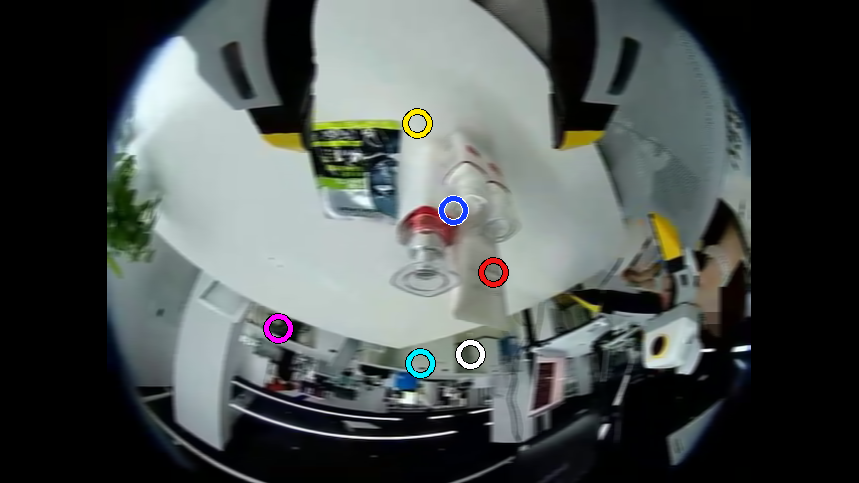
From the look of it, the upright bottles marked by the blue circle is 0.15m from the camera.
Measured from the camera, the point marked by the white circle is 3.42m away.
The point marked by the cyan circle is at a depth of 2.38m.
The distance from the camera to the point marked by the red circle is 0.17m.
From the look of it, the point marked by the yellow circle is 0.21m from the camera.
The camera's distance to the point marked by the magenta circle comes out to 2.27m.
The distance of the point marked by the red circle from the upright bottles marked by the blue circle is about 0.06m.
